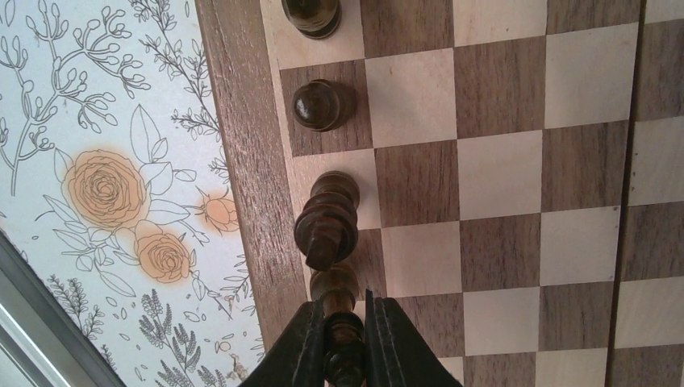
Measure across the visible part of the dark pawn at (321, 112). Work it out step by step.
Physical size ≈ 1.3 cm
Opposite edges: (317, 131), (329, 81)
Size in pixels = √((329 - 317)² + (131 - 81)²) = 51 px
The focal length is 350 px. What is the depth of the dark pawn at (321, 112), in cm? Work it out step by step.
Depth = focal length · physical size / size in pixels = 350 · 1.3 / 51 = 8.9 cm
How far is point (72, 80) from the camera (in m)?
0.15
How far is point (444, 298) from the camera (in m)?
0.14
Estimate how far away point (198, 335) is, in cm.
18.0
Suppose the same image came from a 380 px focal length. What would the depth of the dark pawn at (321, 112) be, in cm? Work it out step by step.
Depth = focal length · physical size / size in pixels = 380 · 1.3 / 51 = 9.7 cm
